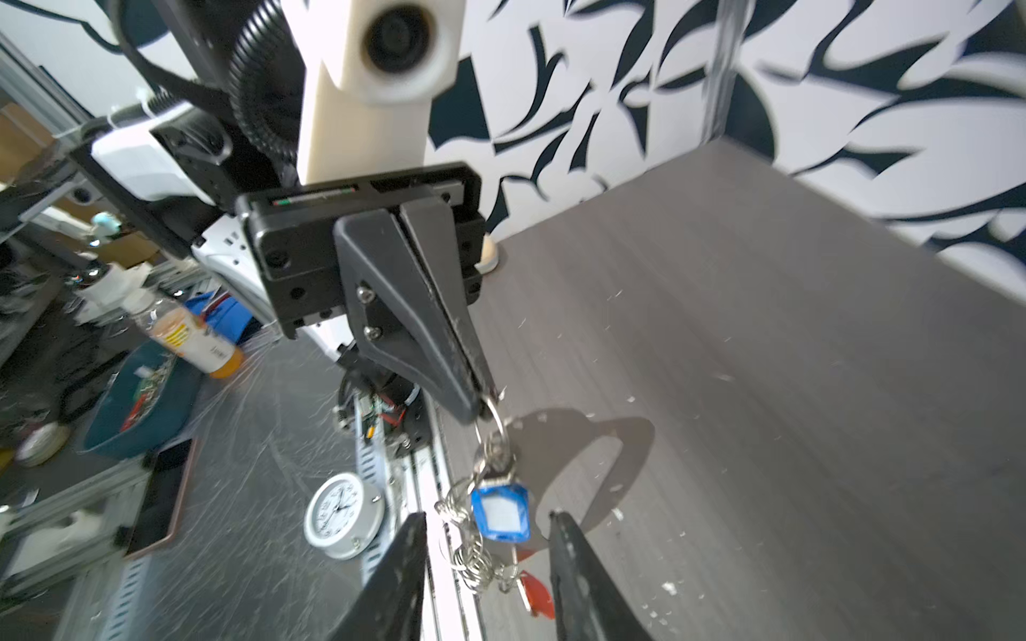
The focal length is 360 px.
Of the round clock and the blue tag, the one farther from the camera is the round clock.
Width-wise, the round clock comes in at 93 millimeters.
